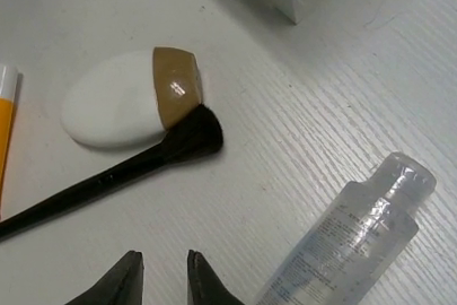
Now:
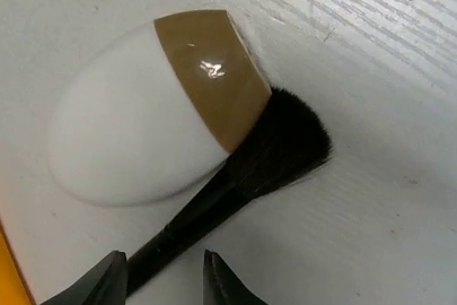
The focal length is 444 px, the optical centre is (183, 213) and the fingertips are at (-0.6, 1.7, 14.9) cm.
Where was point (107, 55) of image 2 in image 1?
[122, 56]
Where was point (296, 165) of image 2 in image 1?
[198, 147]
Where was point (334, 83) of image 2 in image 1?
[238, 116]
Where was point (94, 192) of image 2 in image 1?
[78, 133]
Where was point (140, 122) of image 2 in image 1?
[123, 95]
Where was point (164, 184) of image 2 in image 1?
[120, 140]
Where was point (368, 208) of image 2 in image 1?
[233, 198]
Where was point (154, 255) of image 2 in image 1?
[94, 182]
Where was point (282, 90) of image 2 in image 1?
[206, 107]
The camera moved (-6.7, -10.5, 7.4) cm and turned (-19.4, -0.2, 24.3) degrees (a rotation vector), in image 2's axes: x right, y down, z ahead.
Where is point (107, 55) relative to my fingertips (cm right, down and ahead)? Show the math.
Match in image 1: (122, 56)
Lens distortion: small
Without the rotation = (122, 56) rotated by (19.4, 0.2, -24.3) degrees = (6, -88)
Shift in y = -88 − 55 = -143 px
Pixels from centre = -88 − 213 = -301 px
Depth = (focal length × move down − pixels from centre × move ahead) / shift = (444 × (-10.5) − (-301) × 7.4) / (-143) = (-4662 − (-2227.4)) / (-143) = -2434.6 / (-143) = 17.0 cm
Right of the camera = (x − centre x) × depth / focal length = (107 − 183) × 17.0 / 444 = -2.9 cm
Down from the camera = (y − centre y) × depth / focal length = (55 − 213) × 17.0 / 444 = -6.0 cm
From the fingertips = (right, down, depth) − fingertips = (-2.9, -6.0, 17.0) − (-0.6, 1.7, 14.9) = (-2.3, -7.7, 2.1) cm
Between the fingers? no
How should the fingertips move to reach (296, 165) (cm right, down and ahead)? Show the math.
Match in image 1: (198, 147)
Lens distortion: small
Without the rotation = (198, 147) rotated by (19.4, 0.2, -24.3) degrees = (135, -17)
Shift in y = -17 − 165 = -182 px
Pixels from centre = -17 − 213 = -230 px
Depth = (focal length × move down − pixels from centre × move ahead) / shift = (444 × (-10.5) − (-230) × 7.4) / (-182) = (-4662 − (-1702)) / (-182) = -2960 / (-182) = 16.3 cm
Right of the camera = (x − centre x) × depth / focal length = (296 − 183) × 16.3 / 444 = 4.1 cm
Down from the camera = (y − centre y) × depth / focal length = (165 − 213) × 16.3 / 444 = -1.8 cm
From the fingertips = (right, down, depth) − fingertips = (4.1, -1.8, 16.3) − (-0.6, 1.7, 14.9) = (4.7, -3.5, 1.4) cm
Between the fingers? no
